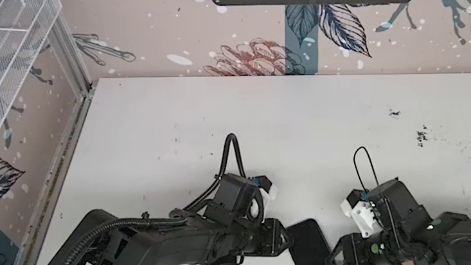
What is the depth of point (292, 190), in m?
1.008
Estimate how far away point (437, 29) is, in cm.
116.6
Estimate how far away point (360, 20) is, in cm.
115.0
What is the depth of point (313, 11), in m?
1.126
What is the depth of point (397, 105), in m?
1.183
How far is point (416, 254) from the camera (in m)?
0.668
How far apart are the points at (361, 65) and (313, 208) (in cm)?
44.7
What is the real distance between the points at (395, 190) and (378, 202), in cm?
3.2
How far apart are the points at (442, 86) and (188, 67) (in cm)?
67.6
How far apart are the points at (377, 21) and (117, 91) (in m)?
0.699
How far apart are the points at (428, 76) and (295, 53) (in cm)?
36.2
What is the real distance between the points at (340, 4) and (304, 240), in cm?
55.7
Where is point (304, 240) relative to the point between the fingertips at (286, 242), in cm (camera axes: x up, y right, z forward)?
0.2, 3.6, 0.4
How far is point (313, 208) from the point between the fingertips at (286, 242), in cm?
9.8
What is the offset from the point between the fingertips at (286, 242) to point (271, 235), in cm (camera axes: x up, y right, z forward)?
3.7, -2.7, -10.0
